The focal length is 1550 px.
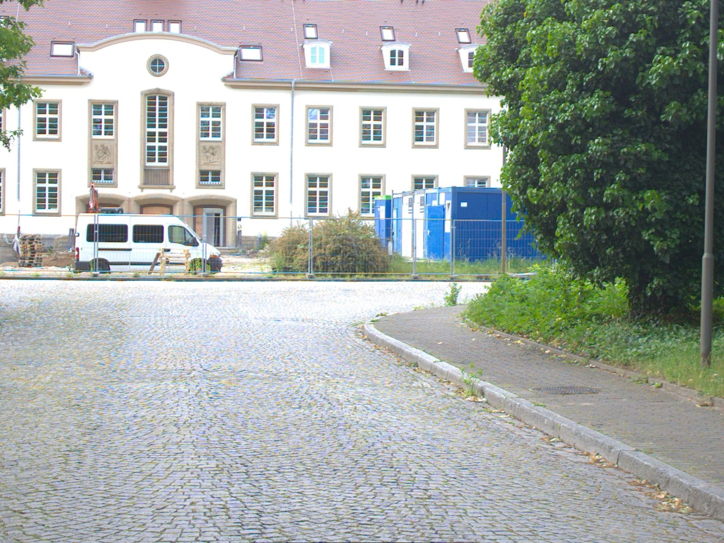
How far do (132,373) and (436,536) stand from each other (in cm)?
953

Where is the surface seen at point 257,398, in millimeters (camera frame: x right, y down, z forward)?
(-984, 1190, 14635)

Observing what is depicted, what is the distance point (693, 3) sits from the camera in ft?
58.7

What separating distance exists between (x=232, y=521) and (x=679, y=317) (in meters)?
13.5

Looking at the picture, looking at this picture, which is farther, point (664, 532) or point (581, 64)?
point (581, 64)

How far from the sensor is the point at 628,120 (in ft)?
60.6

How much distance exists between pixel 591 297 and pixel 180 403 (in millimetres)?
9272

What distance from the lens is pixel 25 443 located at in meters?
11.8

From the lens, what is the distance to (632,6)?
18.2 metres

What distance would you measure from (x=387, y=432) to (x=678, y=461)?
7.93 feet

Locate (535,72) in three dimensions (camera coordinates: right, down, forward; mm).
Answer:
(2290, -2604, 20437)

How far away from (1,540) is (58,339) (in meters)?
15.9

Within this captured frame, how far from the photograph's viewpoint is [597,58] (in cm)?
1829

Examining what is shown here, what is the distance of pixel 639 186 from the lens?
18114 millimetres

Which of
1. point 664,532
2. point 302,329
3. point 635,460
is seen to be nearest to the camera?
point 664,532

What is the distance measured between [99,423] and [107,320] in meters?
15.7

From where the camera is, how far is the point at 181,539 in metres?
7.91

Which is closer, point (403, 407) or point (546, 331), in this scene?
point (403, 407)

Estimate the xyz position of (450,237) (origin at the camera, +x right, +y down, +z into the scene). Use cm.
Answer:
(322, -121, 5647)

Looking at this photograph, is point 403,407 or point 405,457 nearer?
point 405,457

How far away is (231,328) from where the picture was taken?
25195mm

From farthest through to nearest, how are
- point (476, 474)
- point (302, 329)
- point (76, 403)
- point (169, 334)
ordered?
point (302, 329) → point (169, 334) → point (76, 403) → point (476, 474)

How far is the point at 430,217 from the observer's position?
61100 mm
